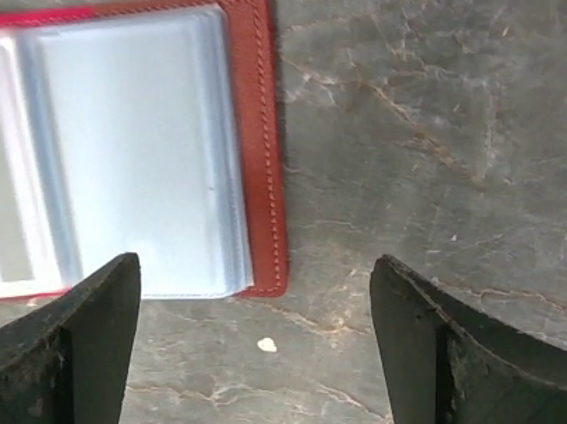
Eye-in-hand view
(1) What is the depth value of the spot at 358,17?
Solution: The camera is 170 mm from the spot at 358,17.
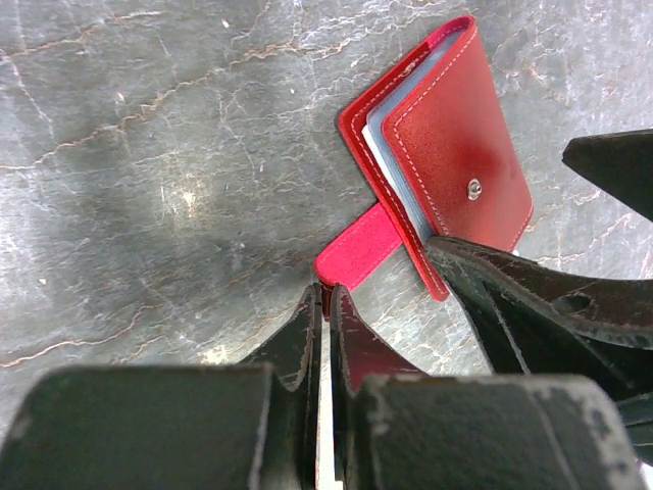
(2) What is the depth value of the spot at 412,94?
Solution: The camera is 145 mm from the spot at 412,94.
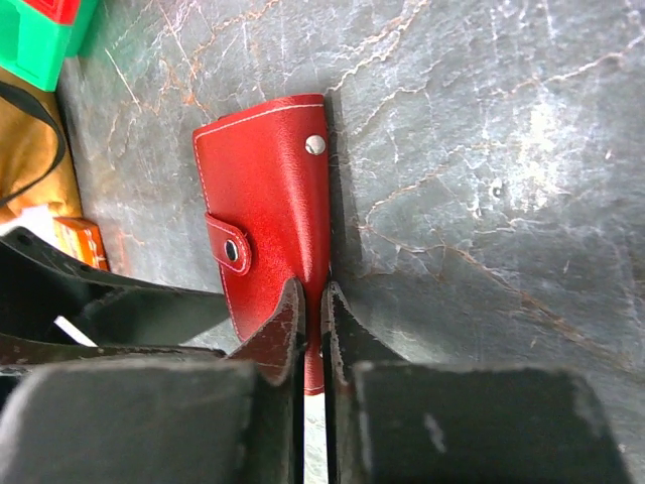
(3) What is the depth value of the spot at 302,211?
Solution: The camera is 134 mm from the spot at 302,211.
